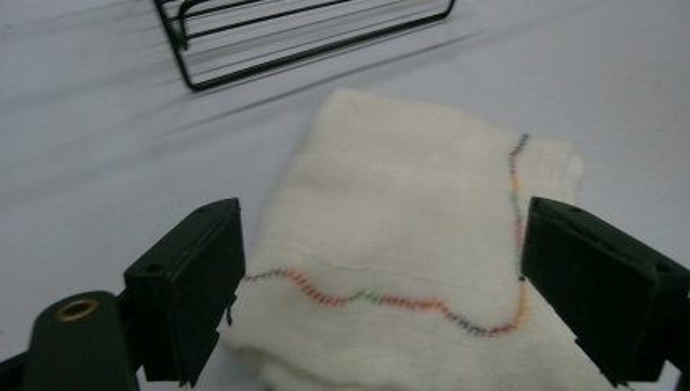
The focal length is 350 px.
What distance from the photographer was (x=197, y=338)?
7.2cm

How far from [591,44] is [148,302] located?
32.9cm

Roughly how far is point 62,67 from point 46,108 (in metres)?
0.033

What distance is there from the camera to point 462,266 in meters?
0.139

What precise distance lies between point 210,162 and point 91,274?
6.8 cm

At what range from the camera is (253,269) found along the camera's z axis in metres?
0.143

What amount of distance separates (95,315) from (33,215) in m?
0.126

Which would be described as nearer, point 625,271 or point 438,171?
point 625,271

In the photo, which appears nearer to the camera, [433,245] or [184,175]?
[433,245]

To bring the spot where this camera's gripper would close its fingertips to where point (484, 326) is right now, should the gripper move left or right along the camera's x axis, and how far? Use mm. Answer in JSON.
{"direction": "right", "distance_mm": 40}

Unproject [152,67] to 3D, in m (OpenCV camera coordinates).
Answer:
(-0.112, -0.074, 0.204)

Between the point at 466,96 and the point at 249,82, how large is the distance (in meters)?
0.131

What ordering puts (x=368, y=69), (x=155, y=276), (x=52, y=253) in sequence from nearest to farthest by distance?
(x=155, y=276) < (x=52, y=253) < (x=368, y=69)

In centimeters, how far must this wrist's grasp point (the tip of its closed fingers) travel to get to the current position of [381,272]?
3.6

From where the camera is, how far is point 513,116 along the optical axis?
212mm

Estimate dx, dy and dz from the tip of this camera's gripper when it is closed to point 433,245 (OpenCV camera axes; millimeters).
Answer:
(26, 14, 33)

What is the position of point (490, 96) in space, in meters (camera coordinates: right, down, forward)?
(0.092, -0.061, 0.220)

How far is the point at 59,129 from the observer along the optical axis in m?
0.173

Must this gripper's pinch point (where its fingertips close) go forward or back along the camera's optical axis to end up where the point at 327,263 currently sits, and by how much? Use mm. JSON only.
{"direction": "forward", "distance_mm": 30}

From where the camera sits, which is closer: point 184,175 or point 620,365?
point 620,365

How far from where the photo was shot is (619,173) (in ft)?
0.637

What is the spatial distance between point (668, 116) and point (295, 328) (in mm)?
266

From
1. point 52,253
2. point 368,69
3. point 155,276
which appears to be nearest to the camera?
point 155,276

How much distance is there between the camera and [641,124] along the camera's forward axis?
0.718 ft

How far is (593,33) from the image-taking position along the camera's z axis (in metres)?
0.275

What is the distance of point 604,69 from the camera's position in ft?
0.816

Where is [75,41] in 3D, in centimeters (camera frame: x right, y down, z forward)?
(-16.1, -9.2, 20.9)
